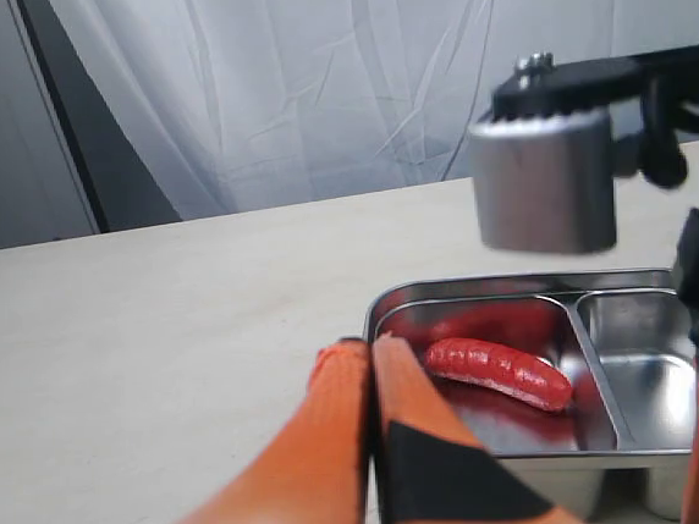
[request] I need the distance between the fingertips and the sausage at (491, 365). In cm, please. Leave out the unit.
[reply] 28.5
